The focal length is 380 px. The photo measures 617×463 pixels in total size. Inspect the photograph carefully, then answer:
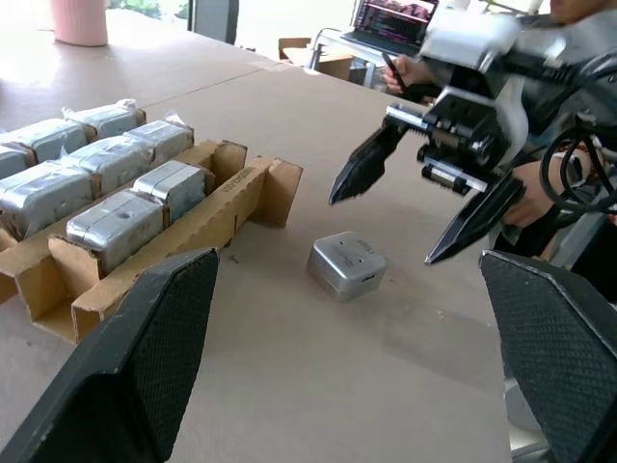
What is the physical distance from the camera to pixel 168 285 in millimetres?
72

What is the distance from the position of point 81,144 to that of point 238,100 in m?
0.282

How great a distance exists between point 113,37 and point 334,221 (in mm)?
551

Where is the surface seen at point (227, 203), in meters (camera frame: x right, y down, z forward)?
(-0.051, -0.019, 0.238)

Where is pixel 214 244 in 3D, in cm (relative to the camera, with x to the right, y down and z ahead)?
(-5.8, 0.7, 23.7)

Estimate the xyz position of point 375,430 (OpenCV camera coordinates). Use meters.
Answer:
(0.031, 0.092, 0.176)

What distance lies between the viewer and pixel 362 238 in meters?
0.266

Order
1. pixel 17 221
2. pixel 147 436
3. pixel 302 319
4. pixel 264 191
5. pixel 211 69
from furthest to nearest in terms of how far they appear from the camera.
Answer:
1. pixel 211 69
2. pixel 264 191
3. pixel 302 319
4. pixel 17 221
5. pixel 147 436

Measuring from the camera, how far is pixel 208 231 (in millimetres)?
223

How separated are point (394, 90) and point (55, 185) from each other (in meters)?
0.948

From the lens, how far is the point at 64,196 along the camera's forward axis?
19.7 cm

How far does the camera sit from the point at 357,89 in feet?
2.253

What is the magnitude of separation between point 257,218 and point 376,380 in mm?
152

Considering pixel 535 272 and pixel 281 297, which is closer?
pixel 535 272

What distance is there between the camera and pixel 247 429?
16.3cm

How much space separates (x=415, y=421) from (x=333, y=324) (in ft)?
0.222

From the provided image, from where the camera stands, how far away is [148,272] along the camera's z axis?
0.078 m

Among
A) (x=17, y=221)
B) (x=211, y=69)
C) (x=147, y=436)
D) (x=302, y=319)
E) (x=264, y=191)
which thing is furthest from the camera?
(x=211, y=69)

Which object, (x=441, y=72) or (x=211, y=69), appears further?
(x=211, y=69)

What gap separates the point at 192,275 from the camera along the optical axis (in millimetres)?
83

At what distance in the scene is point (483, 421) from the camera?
7.68 inches

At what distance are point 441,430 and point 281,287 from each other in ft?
0.386

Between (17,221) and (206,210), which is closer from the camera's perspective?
(17,221)
